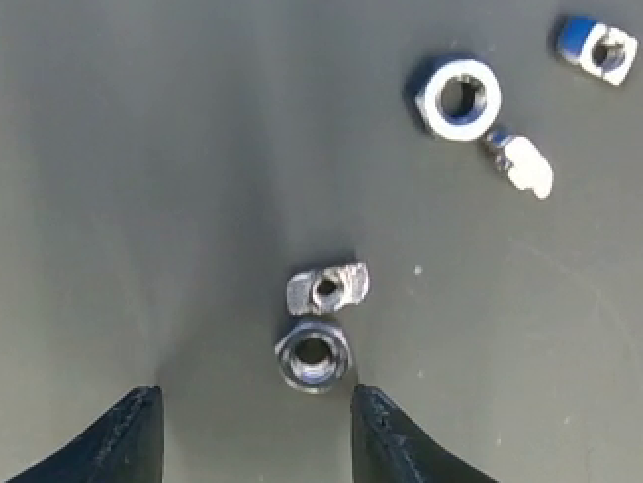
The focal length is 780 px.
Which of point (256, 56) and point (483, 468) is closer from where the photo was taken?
point (256, 56)

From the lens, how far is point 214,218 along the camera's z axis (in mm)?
144

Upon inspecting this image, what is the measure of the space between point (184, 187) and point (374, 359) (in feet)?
0.163

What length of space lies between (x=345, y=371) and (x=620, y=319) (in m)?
0.054

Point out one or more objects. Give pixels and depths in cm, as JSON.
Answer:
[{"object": "larger hex nut", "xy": [458, 97], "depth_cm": 14.3}, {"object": "squarish nut", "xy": [329, 291], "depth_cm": 14.8}, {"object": "tiny screw", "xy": [521, 167], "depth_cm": 14.0}, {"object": "small round nut", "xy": [313, 353], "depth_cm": 15.1}]

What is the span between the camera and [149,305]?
5.77 inches

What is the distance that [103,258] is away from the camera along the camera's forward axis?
144 mm

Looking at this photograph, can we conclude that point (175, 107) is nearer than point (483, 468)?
Yes

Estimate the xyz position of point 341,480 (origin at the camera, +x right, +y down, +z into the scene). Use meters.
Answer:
(0.004, 0.049, 0.158)

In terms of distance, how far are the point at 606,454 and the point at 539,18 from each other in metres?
0.087

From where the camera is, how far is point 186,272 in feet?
0.478

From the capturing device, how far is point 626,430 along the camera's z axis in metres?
0.160

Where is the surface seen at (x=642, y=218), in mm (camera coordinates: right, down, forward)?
(60, -4, 151)

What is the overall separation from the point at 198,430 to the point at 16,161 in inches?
2.48

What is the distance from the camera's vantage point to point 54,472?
95 millimetres

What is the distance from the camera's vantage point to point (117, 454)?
0.103 metres

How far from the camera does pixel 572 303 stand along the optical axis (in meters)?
0.153
